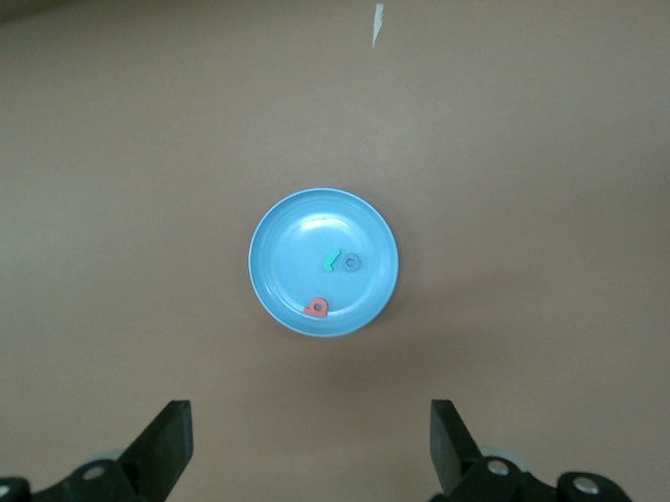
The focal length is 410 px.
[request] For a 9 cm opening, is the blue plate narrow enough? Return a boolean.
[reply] false
